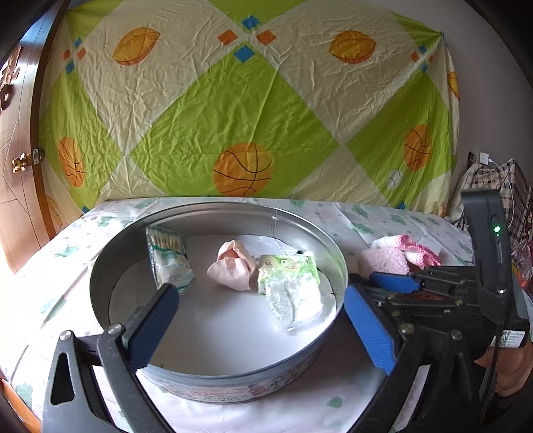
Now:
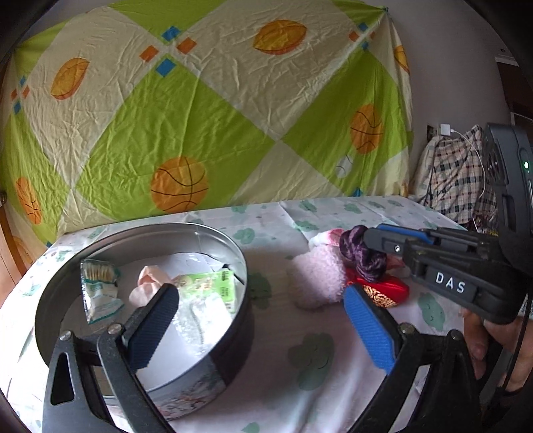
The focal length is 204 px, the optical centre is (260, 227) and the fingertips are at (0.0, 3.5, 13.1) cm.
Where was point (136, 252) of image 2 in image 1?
[203, 227]
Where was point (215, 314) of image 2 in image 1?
[309, 293]
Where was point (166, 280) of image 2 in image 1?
[249, 258]
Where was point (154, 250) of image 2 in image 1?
[222, 228]
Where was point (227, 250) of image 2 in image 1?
[308, 238]
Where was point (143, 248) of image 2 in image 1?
[212, 224]
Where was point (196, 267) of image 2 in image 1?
[268, 250]
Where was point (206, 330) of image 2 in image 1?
[298, 307]
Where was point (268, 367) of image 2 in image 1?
[345, 346]
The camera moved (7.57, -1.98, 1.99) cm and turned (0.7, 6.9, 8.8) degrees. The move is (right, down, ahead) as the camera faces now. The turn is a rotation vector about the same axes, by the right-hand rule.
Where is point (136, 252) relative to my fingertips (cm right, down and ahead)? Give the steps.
Match in image 1: (203, 227)
Lens distortion: too large to triangulate
Depth by eye: about 29.2 cm
Right of the camera: about -20.6 cm
Down from the camera: about 4.1 cm
From the fingertips = (right, down, depth) - fingertips = (-20.6, 4.1, 29.2) - (0.0, 3.5, 13.1) = (-20.6, 0.6, 16.1) cm
Between the fingers? no
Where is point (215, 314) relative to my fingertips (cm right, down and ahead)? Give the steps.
Match in image 1: (309, 293)
Lens distortion: too large to triangulate
Depth by eye: about 17.2 cm
Right of the camera: about -4.1 cm
Down from the camera: about 7.9 cm
From the fingertips = (right, down, depth) - fingertips = (-4.1, 7.9, 17.2) - (0.0, 3.5, 13.1) = (-4.1, 4.4, 4.1) cm
Between the fingers? no
